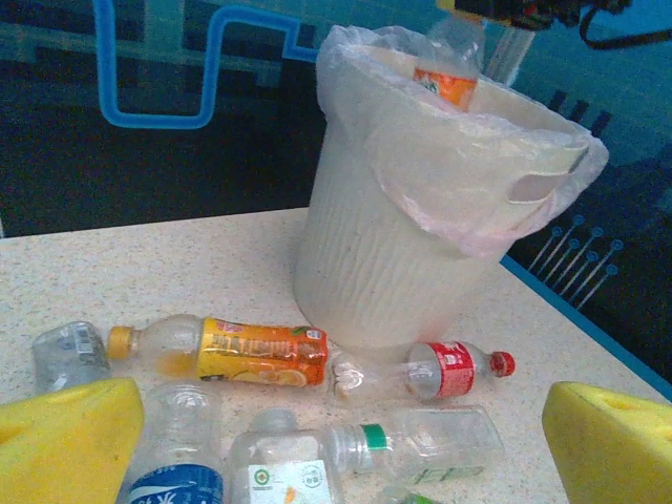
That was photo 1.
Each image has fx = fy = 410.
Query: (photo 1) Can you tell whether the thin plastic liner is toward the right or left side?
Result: Right.
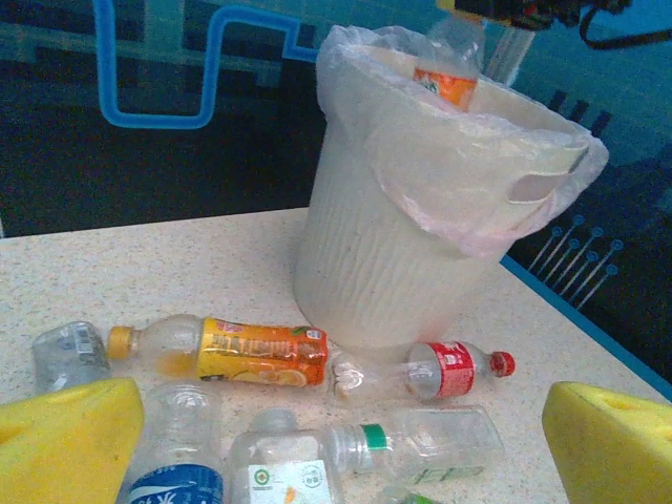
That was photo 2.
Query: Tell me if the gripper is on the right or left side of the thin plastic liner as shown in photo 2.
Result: Left.
